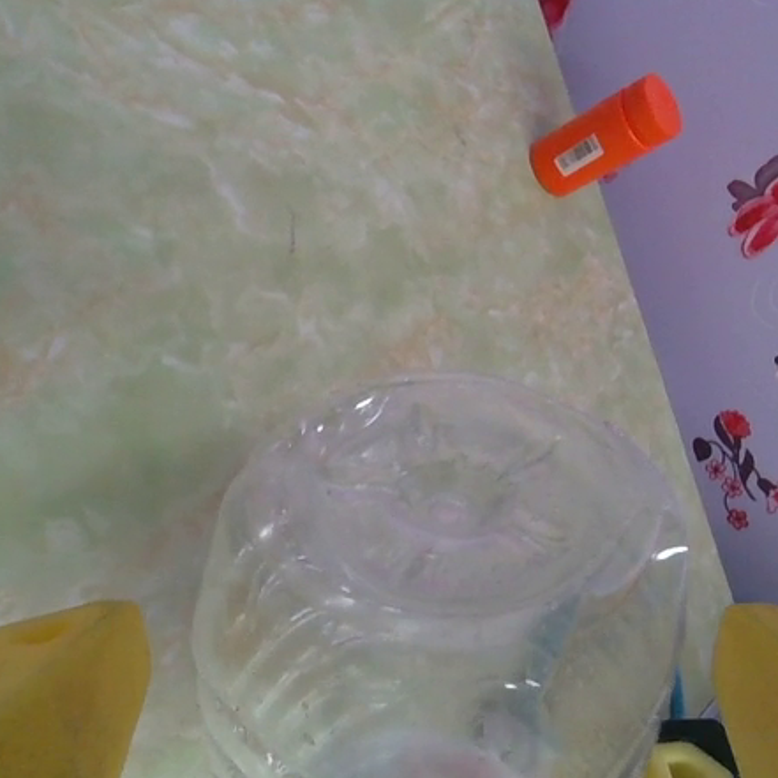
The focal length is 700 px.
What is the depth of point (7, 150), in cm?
29.4
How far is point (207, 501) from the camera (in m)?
0.31
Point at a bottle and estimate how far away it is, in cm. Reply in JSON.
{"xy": [630, 122], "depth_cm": 50.7}
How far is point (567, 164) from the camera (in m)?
0.55
